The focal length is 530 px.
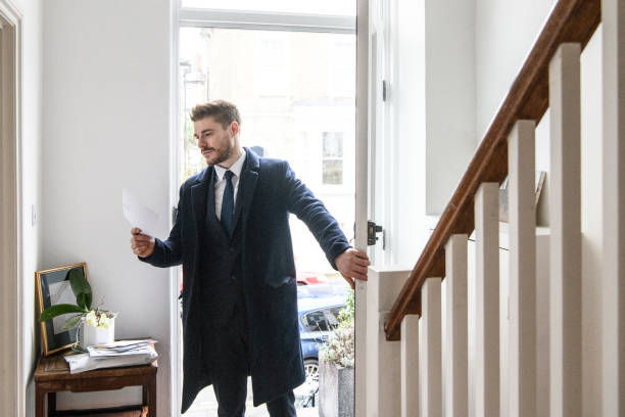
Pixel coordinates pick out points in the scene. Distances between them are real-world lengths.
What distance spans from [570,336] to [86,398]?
7.74 feet

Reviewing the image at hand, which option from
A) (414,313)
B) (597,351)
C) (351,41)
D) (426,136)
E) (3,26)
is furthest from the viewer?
(351,41)

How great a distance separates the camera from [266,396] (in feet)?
6.79

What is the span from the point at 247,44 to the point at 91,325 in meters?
1.56

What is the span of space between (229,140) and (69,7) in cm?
105

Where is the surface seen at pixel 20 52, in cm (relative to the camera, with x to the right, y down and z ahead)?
(-111, -59, 201)

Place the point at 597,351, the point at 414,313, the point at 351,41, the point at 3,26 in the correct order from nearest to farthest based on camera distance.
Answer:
1. the point at 414,313
2. the point at 597,351
3. the point at 3,26
4. the point at 351,41

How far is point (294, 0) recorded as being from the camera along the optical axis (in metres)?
2.76

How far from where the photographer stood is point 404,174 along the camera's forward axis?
266cm

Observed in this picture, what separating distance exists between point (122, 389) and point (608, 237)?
7.83 feet

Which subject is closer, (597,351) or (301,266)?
(597,351)

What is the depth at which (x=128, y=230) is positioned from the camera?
8.24ft

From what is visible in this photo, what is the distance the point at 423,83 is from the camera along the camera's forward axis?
7.89 ft

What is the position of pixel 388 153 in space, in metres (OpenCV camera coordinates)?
(0.40, -0.29, 2.78)

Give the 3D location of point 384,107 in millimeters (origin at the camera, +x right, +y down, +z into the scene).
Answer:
(377, -527, 2783)

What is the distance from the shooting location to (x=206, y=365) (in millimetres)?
2139

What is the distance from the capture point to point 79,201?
247cm

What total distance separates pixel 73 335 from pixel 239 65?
4.99ft

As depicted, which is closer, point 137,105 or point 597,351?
point 597,351

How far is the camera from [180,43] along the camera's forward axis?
2.67 metres

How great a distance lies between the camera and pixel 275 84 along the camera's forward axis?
2777 millimetres

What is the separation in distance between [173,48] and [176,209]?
31.3 inches

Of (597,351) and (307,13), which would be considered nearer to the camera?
(597,351)
